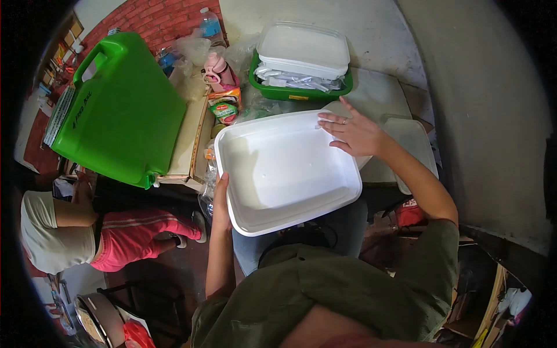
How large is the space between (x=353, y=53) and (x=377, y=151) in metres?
0.641

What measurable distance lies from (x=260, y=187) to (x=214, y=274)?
23.3 centimetres

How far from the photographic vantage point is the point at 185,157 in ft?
1.619

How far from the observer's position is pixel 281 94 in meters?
0.617

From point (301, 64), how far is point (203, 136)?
1.320 ft

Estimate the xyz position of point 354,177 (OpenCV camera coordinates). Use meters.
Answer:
(0.164, -0.001, 0.408)

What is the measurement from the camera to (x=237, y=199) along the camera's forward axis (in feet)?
1.290

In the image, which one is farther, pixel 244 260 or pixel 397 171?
pixel 244 260

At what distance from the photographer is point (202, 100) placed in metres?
0.539

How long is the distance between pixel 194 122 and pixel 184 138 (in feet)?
0.208

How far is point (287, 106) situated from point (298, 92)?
92mm

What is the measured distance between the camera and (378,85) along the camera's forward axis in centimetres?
71.5

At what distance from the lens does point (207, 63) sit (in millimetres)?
423

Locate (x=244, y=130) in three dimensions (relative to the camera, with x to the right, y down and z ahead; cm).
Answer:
(-9.7, -11.1, 39.7)

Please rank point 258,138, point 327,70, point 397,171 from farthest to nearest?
1. point 327,70
2. point 258,138
3. point 397,171

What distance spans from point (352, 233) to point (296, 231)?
26.3 centimetres

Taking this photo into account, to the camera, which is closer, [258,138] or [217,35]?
[258,138]

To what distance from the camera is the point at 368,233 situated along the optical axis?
4.280ft

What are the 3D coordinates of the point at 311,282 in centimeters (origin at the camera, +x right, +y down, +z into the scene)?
(3.9, 15.8, 23.5)

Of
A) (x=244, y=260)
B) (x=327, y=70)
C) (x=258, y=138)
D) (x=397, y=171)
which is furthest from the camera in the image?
(x=244, y=260)

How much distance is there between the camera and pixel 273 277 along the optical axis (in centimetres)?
26.5

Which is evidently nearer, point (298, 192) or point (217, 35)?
point (298, 192)

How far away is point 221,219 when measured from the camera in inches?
12.93
